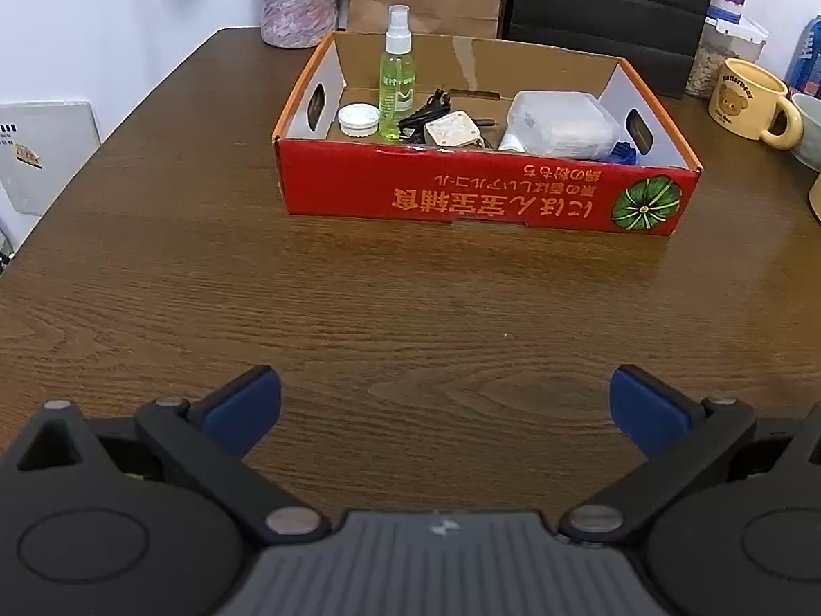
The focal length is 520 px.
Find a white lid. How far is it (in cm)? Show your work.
Pixel: (357, 120)
Edge pixels: (336, 120), (379, 120)
Size in pixels = 379 - 336 = 43 px
True size: about 4.2 cm
Depth = focal length * true size / size in pixels = 520 * 4.2 / 43 = 50.8 cm
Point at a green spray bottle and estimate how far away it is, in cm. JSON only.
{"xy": [395, 78], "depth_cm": 44.1}
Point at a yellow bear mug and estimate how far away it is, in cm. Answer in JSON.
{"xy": [750, 98], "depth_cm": 55.5}
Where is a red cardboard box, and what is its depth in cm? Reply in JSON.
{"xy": [484, 193], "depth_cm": 38.4}
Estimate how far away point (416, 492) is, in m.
0.250
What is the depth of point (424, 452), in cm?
26.8
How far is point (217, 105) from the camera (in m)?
0.523
